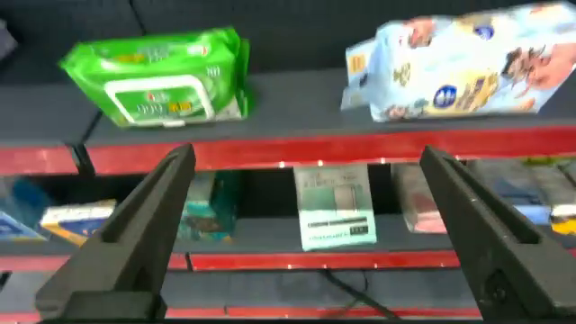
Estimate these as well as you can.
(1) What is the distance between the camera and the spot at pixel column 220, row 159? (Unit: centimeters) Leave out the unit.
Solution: 39
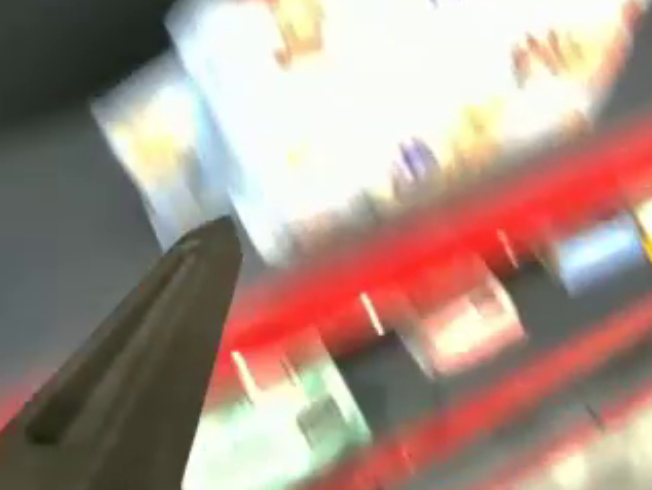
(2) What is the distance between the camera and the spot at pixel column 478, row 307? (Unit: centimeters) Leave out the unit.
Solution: 72
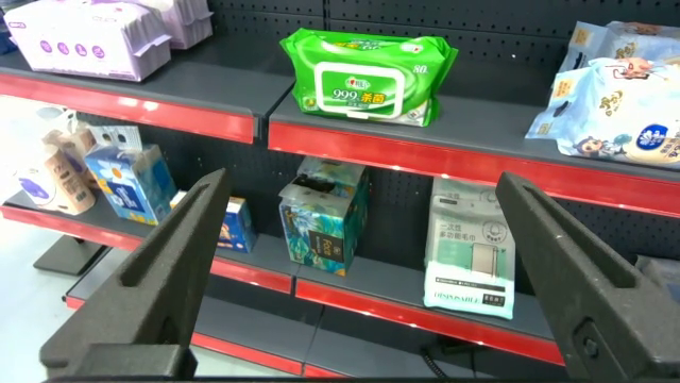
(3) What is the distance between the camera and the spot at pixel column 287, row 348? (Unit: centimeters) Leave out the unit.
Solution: 96
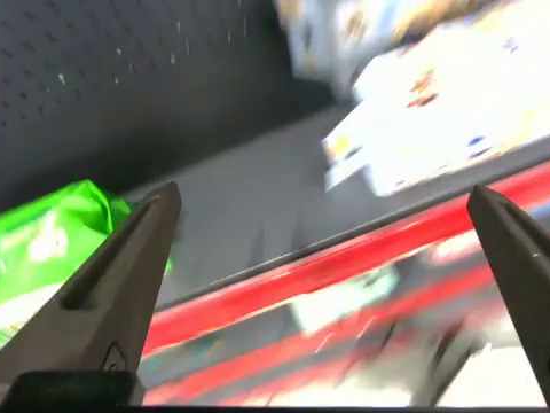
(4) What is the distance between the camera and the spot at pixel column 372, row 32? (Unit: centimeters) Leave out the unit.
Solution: 33
